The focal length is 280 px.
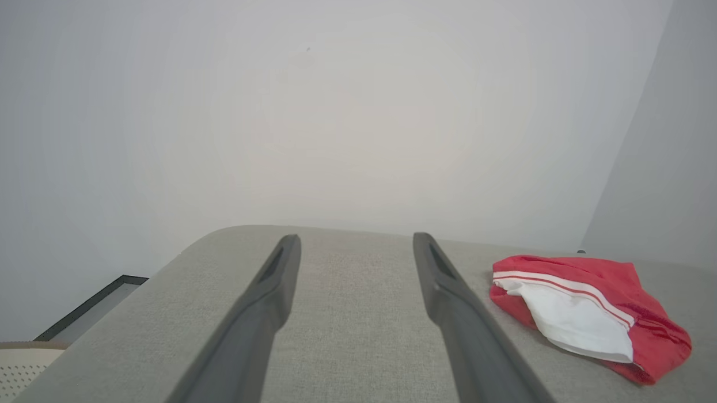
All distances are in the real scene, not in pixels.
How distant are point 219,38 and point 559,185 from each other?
2.855ft

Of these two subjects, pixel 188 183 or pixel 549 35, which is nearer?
pixel 549 35

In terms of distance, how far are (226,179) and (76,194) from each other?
44.8cm

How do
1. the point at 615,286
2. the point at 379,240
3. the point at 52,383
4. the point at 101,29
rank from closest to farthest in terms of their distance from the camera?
the point at 52,383
the point at 615,286
the point at 379,240
the point at 101,29

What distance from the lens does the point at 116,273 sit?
88.9 centimetres

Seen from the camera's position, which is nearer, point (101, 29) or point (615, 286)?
point (615, 286)

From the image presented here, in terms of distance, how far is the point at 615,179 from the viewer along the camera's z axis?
72.7 cm

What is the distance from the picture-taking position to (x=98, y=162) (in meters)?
0.736

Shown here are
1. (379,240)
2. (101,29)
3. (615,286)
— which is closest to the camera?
(615,286)

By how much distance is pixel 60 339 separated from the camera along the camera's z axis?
2.352ft

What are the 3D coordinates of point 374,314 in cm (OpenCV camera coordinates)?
(1.9, 13.3, 32.8)

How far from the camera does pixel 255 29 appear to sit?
61.5 cm

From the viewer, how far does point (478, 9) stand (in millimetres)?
584

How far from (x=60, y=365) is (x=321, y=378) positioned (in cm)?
26.5

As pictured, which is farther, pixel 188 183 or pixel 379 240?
pixel 188 183

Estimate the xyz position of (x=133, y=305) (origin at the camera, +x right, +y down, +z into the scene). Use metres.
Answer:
(-0.281, 0.129, 0.340)

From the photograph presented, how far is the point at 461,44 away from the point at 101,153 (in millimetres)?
920

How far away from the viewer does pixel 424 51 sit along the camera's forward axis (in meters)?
0.615

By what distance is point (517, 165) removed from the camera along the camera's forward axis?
0.688 metres

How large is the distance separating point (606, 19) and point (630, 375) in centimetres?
68.9

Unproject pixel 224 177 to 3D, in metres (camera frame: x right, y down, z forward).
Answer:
(-0.344, -0.061, 0.733)

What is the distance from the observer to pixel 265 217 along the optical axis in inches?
30.02

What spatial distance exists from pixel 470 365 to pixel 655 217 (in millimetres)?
1067
